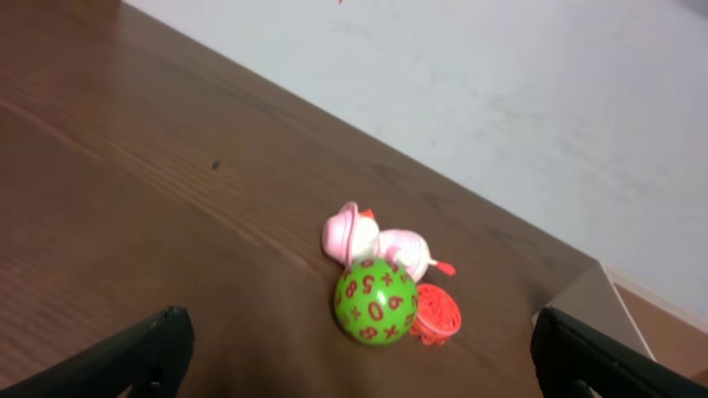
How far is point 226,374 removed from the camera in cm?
22.6

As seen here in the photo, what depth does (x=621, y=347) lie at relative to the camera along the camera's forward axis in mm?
70

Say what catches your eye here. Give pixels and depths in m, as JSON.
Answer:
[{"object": "green ball", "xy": [376, 301], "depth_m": 0.253}]

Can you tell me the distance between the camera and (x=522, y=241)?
563 mm

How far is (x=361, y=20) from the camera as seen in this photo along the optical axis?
0.536m

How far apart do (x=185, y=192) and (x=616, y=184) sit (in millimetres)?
616

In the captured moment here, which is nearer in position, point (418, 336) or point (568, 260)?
point (418, 336)

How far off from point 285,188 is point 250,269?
12.7 cm

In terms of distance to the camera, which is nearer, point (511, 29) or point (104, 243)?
point (104, 243)

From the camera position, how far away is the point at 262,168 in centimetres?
41.1

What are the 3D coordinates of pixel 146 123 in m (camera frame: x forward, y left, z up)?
(0.383, 0.226, 0.082)

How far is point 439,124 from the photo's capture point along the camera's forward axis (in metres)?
0.583

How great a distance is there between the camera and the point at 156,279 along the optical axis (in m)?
0.254

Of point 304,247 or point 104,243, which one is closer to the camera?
point 104,243

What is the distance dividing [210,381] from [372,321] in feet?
0.360

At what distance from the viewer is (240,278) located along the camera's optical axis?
286 mm

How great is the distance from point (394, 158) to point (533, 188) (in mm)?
239

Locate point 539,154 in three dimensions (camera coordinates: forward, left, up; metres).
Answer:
(0.569, -0.291, 0.072)
